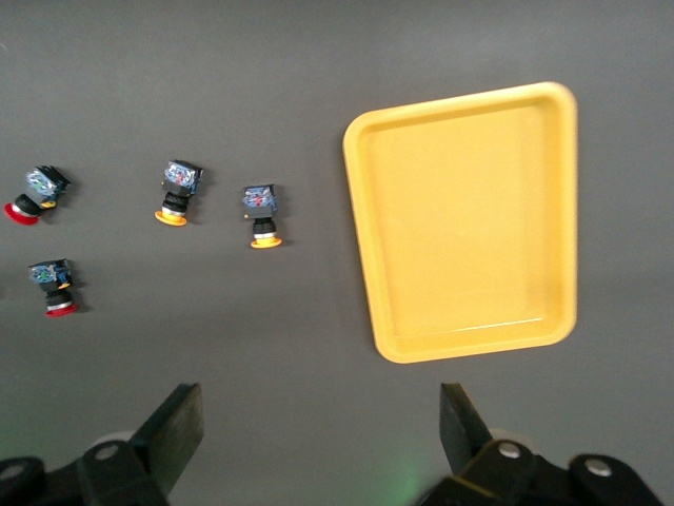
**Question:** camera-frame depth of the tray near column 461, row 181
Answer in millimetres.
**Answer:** 512 mm.

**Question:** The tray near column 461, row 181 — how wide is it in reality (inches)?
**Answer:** 10.5 in.

